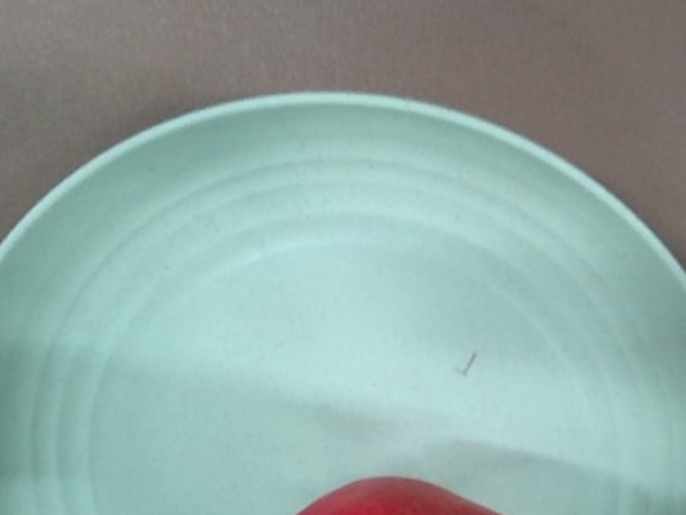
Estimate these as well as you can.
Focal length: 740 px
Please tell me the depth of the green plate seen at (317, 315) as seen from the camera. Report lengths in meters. About 0.213 m from the camera.
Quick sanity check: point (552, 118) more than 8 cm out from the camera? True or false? true
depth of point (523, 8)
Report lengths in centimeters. Approximately 19.4 cm.
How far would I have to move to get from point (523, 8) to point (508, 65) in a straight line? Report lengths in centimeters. About 1.5 cm, straight-line.
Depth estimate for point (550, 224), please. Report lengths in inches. Its depth is about 7.6 in.
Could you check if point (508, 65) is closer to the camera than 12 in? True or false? true
